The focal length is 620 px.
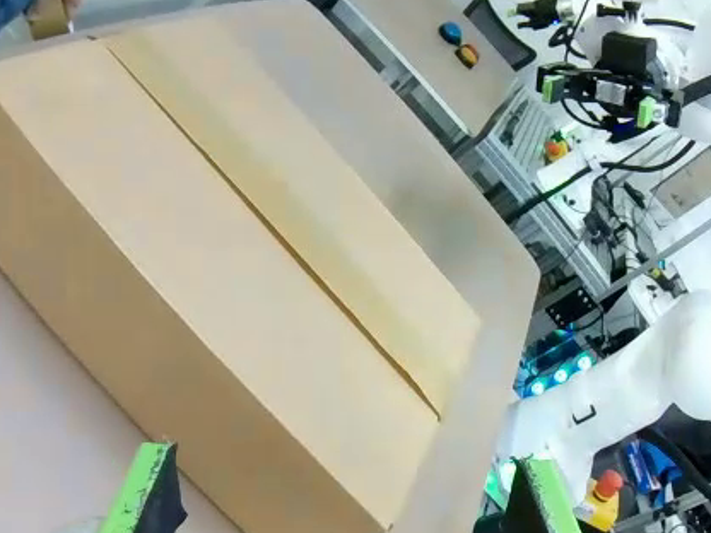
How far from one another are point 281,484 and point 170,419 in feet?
0.238

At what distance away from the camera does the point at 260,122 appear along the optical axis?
464 millimetres

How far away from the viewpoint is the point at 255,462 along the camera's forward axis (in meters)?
0.316

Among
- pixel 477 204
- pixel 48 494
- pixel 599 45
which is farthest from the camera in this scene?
pixel 477 204

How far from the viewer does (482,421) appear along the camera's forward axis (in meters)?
0.575

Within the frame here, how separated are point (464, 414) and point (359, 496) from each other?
0.917ft

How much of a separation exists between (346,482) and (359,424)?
4.1 centimetres

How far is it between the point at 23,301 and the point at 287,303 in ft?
0.545

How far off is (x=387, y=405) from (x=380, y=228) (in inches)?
6.51

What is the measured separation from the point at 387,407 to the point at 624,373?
1.372ft

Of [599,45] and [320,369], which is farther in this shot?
[599,45]

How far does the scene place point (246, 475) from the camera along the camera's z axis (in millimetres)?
320

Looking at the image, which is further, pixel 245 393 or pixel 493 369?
pixel 493 369

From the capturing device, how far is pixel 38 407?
0.306 m

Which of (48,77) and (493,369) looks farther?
(493,369)

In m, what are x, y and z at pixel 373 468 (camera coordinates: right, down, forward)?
(0.010, 0.109, 0.321)

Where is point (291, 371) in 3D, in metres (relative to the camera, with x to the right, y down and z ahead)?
(-0.035, 0.056, 0.328)

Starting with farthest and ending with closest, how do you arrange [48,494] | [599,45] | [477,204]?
[477,204]
[599,45]
[48,494]

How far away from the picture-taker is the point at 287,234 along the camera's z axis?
0.396 m

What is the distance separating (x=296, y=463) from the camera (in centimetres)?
30.7

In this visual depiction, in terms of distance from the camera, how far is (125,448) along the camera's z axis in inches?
12.83

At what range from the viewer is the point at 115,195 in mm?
320

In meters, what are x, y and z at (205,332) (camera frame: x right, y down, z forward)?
(-0.076, 0.033, 0.306)
